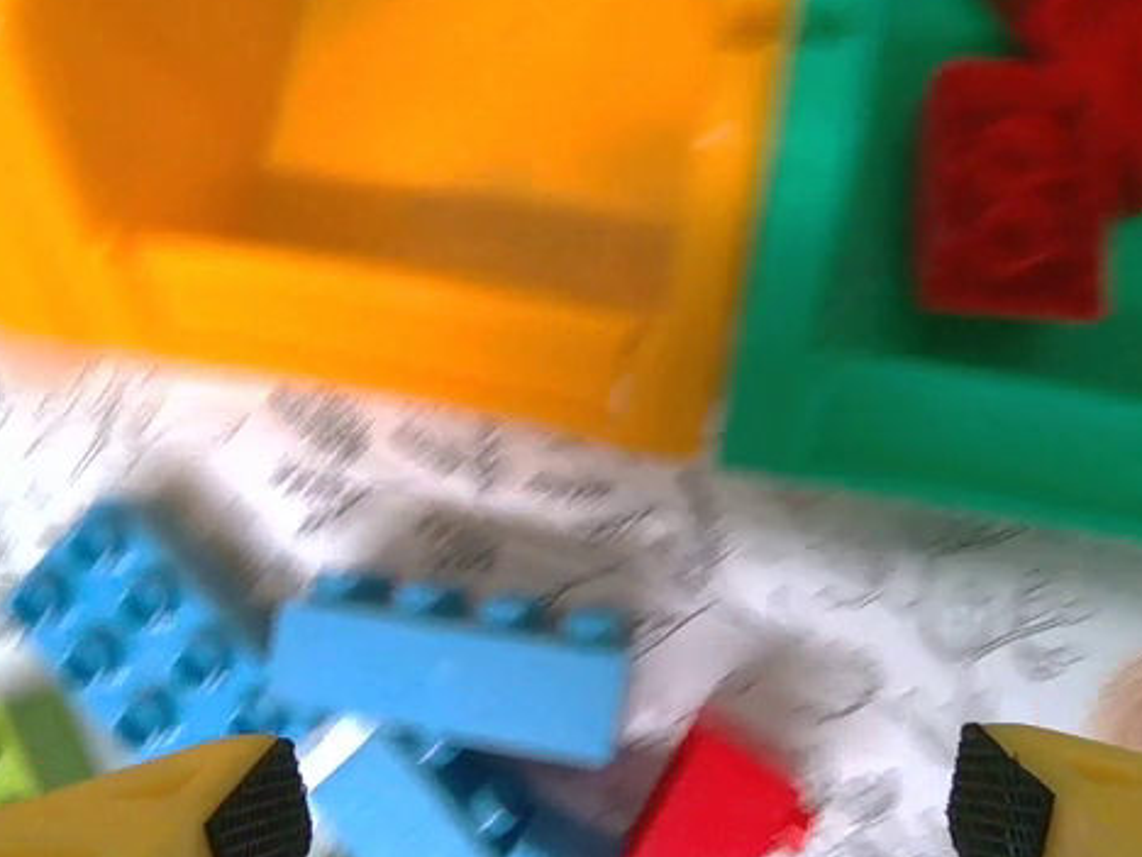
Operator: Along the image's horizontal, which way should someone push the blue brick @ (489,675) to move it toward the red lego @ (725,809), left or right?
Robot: right
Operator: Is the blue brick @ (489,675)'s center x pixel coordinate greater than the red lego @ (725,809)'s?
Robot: no
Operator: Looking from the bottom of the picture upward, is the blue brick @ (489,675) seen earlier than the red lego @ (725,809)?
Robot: no
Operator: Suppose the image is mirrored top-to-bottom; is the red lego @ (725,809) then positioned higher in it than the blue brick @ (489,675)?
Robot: yes
